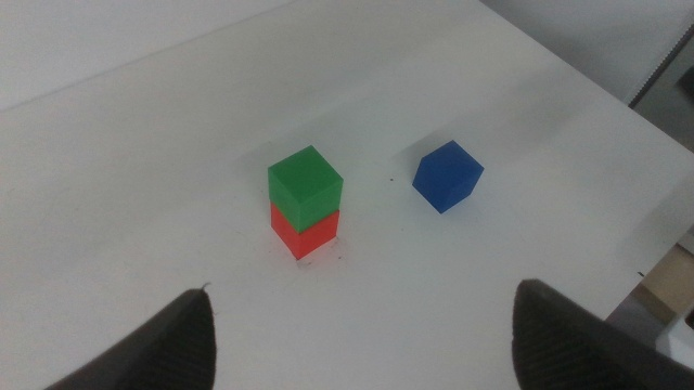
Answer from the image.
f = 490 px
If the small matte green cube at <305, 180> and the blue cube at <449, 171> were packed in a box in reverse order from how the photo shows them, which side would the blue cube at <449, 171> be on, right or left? left
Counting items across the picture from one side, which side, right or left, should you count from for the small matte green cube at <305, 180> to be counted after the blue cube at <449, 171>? right
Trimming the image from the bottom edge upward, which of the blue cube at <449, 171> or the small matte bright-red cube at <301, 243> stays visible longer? the blue cube
